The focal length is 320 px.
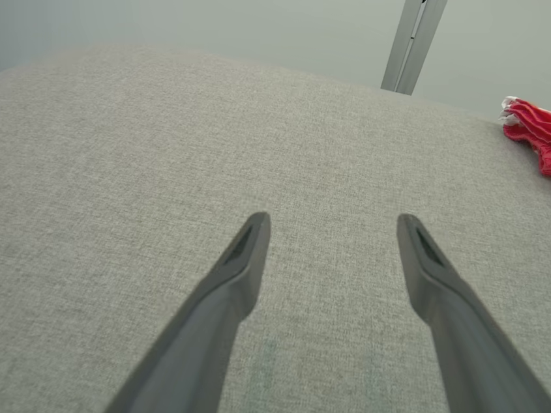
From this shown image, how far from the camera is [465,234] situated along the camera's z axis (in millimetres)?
197

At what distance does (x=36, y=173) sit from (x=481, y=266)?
0.948 feet

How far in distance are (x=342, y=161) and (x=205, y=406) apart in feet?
0.671

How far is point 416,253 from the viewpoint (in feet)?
0.264

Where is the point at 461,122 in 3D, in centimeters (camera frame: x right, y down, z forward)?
(20.5, -9.3, 32.3)

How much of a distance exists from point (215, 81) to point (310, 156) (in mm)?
153

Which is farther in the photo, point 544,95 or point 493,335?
point 544,95

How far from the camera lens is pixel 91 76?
330 millimetres

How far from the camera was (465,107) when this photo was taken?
26.35 inches

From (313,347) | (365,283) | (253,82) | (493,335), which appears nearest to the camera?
(493,335)

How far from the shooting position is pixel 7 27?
0.796 meters

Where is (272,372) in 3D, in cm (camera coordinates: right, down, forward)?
(-0.1, 7.4, 14.3)

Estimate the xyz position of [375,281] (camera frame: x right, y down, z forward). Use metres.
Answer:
(0.056, 0.042, 0.172)

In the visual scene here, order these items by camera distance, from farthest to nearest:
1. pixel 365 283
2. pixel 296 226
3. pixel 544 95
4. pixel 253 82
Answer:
pixel 544 95 → pixel 253 82 → pixel 296 226 → pixel 365 283

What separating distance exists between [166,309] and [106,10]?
794 millimetres

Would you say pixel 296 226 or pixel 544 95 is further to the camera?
pixel 544 95

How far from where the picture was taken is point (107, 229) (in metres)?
0.192

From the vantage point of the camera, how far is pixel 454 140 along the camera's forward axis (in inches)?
11.28

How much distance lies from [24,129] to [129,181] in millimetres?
108

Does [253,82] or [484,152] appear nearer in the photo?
[484,152]

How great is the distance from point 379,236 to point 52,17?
909mm

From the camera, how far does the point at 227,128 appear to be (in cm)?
26.8

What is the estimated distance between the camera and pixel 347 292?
0.168m
